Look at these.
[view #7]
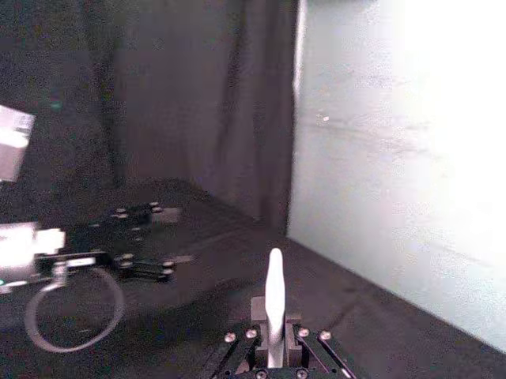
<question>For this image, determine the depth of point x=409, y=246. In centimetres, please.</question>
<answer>73.6 centimeters</answer>
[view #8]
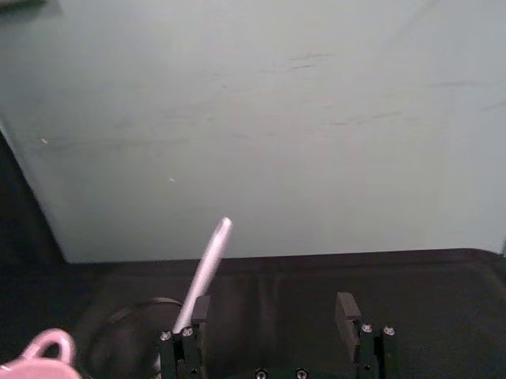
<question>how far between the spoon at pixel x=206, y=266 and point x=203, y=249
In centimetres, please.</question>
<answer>66.9 centimeters</answer>
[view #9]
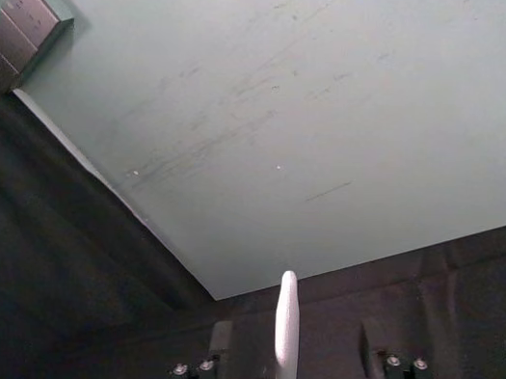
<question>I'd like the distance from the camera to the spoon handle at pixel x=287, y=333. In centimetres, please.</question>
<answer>16.0 centimeters</answer>
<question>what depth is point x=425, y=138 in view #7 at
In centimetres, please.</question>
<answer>65.7 centimeters</answer>
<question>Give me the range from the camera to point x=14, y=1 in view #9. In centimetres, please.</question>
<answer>69.7 centimeters</answer>
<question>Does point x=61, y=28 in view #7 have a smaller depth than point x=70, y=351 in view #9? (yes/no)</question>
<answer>yes</answer>
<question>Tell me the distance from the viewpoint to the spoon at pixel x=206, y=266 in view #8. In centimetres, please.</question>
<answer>24.1 centimeters</answer>
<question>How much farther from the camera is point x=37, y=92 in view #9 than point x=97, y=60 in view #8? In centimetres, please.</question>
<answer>14.7 centimeters</answer>
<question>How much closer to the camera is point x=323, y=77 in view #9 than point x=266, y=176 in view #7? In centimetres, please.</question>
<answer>30.3 centimeters</answer>
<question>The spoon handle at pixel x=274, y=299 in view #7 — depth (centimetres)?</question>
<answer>14.5 centimeters</answer>
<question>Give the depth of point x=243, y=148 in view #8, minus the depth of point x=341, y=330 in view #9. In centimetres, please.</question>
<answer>39.3 centimeters</answer>
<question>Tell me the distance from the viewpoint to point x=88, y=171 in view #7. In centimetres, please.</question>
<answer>73.0 centimeters</answer>
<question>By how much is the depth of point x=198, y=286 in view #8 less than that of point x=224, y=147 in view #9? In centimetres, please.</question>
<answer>53.5 centimeters</answer>
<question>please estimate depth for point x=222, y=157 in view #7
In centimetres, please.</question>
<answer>89.8 centimeters</answer>
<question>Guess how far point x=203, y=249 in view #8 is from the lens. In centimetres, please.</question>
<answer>89.1 centimeters</answer>
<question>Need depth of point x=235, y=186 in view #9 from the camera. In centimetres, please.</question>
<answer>82.3 centimeters</answer>
